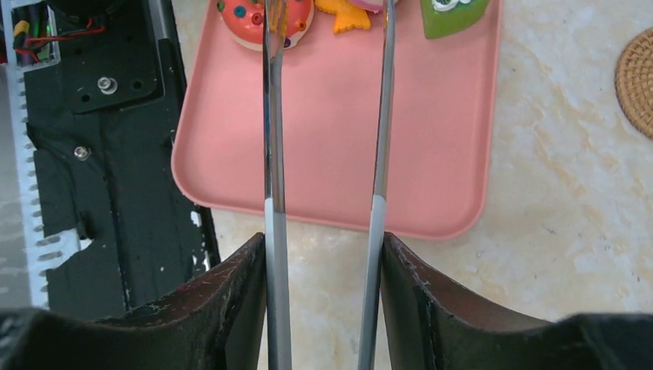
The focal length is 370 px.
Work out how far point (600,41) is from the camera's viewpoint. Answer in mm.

approx. 272mm

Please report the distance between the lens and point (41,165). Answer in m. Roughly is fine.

approx. 0.27m

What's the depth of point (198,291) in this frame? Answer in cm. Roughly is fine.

approx. 9cm

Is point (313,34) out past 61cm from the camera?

no

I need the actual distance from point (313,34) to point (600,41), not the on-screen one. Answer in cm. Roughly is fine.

approx. 22cm

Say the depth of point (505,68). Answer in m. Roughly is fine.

approx. 0.27m

